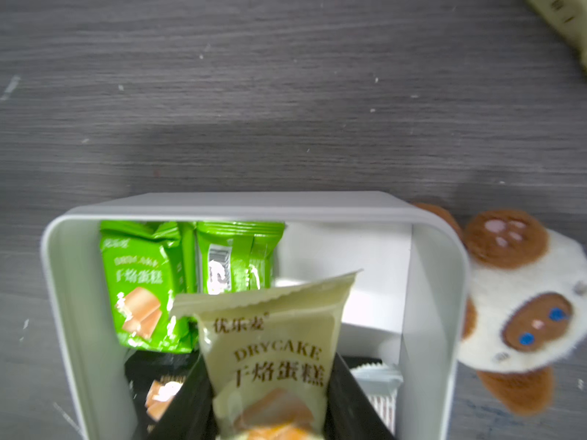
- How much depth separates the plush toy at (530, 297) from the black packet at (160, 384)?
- Around 2.9 centimeters.
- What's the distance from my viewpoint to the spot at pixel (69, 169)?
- Around 16.3 centimeters.
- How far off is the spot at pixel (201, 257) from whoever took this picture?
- Around 14.0 centimeters.
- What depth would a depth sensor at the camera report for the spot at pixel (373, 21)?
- Around 12.9 centimeters.
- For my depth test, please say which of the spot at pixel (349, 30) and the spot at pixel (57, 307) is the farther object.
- The spot at pixel (349, 30).
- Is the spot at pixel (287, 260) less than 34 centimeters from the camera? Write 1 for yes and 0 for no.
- 1
